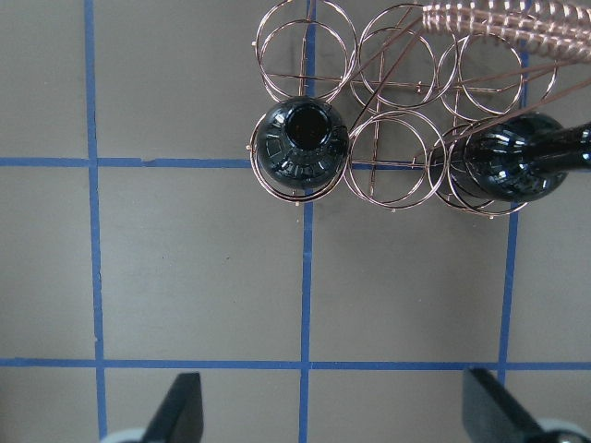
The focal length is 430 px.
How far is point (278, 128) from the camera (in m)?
0.311
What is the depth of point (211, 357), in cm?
51.0
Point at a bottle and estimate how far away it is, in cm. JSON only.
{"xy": [302, 137], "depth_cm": 23.0}
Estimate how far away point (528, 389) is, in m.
0.520
